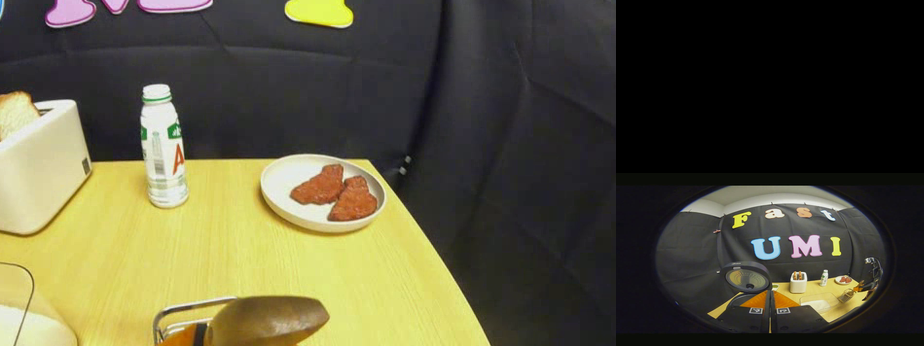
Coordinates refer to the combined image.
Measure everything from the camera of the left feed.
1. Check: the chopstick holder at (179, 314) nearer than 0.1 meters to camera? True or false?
false
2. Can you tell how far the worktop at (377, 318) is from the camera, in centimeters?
31.5 centimeters
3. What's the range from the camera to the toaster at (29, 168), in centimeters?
29.9 centimeters
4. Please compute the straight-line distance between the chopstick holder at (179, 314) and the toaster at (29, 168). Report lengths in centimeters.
30.9 centimeters
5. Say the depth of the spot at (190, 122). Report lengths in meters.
0.676 meters
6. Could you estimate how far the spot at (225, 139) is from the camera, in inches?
28.7 inches
